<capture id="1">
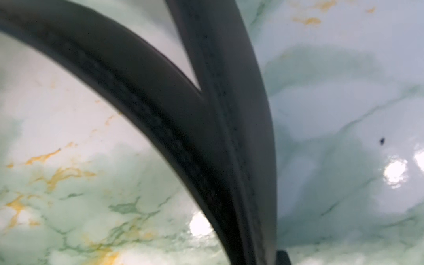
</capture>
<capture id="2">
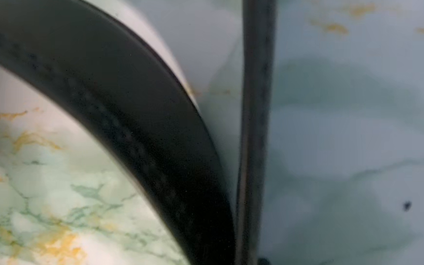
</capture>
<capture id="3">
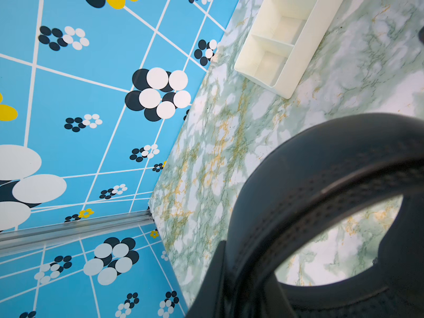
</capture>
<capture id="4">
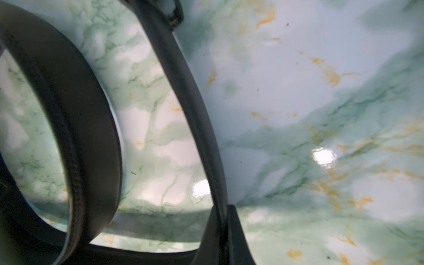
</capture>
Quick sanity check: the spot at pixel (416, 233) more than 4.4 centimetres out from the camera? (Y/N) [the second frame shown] Y
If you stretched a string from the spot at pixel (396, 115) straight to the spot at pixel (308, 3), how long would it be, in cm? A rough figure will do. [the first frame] 5 centimetres
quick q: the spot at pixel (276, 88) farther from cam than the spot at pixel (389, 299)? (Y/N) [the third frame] Y
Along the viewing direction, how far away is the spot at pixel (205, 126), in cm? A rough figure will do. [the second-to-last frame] 52 centimetres
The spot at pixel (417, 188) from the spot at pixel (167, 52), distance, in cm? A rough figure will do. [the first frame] 10 centimetres
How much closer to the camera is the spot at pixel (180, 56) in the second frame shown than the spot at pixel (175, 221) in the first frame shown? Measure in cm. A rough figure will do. 3 centimetres
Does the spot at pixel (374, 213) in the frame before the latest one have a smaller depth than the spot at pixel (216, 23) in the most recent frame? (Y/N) N
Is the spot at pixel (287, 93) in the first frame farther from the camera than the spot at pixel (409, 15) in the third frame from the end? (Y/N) Y
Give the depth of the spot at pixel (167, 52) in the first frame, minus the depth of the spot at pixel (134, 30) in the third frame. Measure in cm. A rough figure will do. -32 centimetres
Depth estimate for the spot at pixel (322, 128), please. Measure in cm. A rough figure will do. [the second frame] 8 centimetres
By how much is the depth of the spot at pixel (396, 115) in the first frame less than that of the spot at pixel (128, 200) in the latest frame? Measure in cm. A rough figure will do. 5 centimetres
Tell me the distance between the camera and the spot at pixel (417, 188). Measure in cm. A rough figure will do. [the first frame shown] 9 centimetres
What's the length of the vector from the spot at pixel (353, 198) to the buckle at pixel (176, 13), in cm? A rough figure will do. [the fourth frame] 14 centimetres
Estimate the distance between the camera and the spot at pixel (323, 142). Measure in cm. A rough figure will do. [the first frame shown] 9 centimetres
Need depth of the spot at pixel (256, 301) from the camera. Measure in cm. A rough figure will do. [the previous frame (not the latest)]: 6 centimetres
